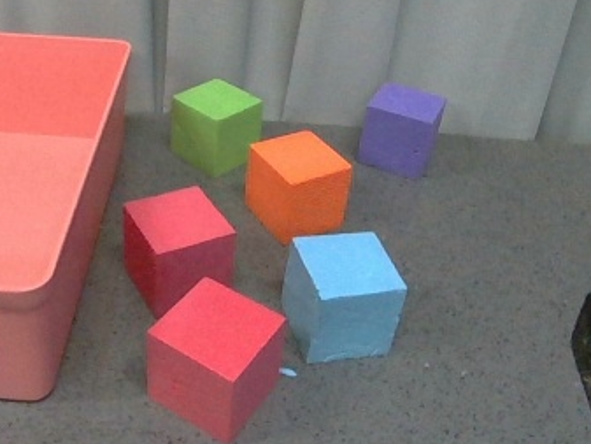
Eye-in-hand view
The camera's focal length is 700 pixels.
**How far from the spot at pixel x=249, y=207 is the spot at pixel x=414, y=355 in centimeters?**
19.0 cm

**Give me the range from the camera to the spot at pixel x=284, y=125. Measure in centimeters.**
73.2 cm

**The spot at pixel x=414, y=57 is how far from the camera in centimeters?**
71.3 cm

